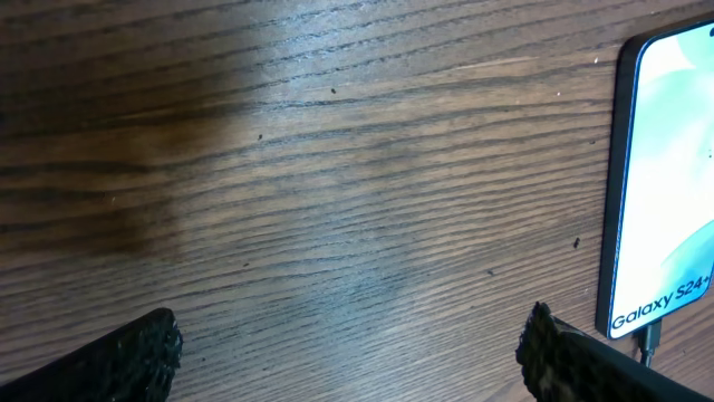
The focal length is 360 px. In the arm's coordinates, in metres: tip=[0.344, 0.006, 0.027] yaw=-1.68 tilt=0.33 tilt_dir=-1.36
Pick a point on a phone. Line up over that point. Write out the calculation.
Phone: pixel (669, 184)
Spot straight below the gripper: (322, 261)
Offset right in the image ≈ 0.161 m
Offset up in the image ≈ 0.016 m
Image right, in the arm's axes = (cos(yaw), sin(yaw)) = (cos(-1.68), sin(-1.68)) = (-0.109, -0.994)
Image up, in the arm's axes = (-sin(yaw), cos(yaw)) = (0.994, -0.109)
Move = offset right × image right + offset up × image up = 0.161 × (-0.109, -0.994) + 0.016 × (0.994, -0.109) = (-0.002, -0.162) m
Goal = tip + move = (0.344, 0.006) + (-0.002, -0.162) = (0.342, -0.156) m
Distance to move = √((-0.002)² + (-0.162)²) = 0.162 m
Lined up to begin with (within 0.02 m)? 0.162 ≥ 0.02, so no
